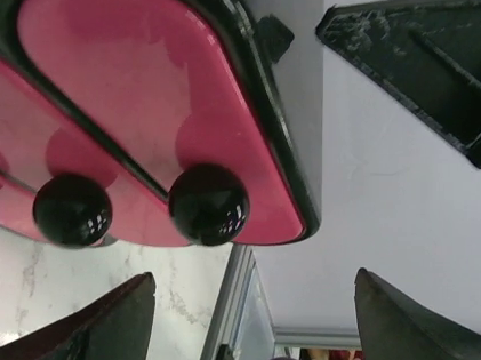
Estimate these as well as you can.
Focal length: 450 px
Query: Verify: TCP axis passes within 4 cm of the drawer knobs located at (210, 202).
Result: yes
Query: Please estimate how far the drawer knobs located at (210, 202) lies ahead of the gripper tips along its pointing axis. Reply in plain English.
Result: Measured along the approach axis, the fingertips are short of the drawer knobs located at (210, 202) by 2.7 cm.
